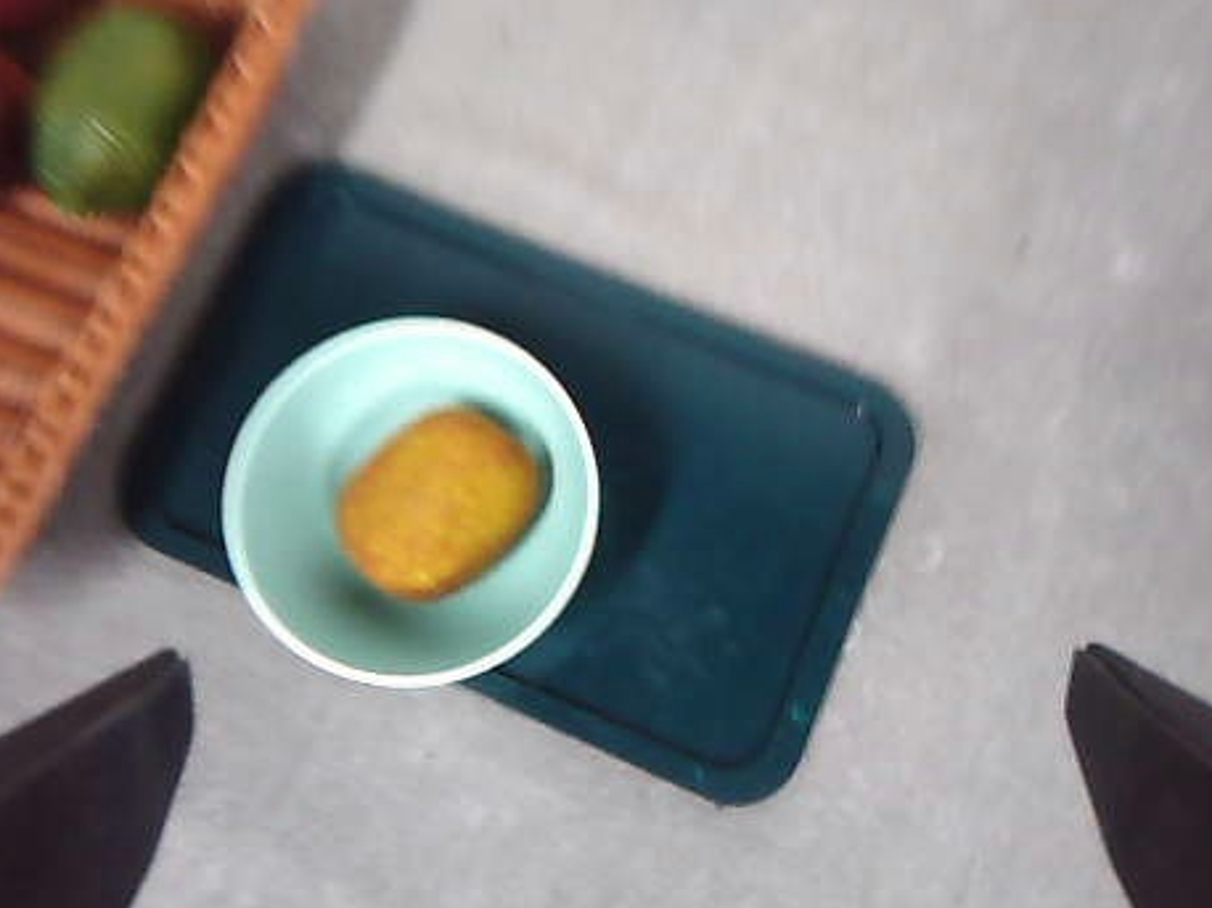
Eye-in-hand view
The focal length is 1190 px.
Question: For a two-finger grasp, how wide is the bowl?
Answer: 12.2 centimetres.

Question: Judging by the image, how wide do you think the golden oval fruit is?
Answer: 6.8 centimetres.

Question: Tell me the distance between the camera and the golden oval fruit.
Answer: 39.9 centimetres.

Question: Which object lies further away from the lens, the desk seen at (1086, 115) or the bowl?
Answer: The desk.

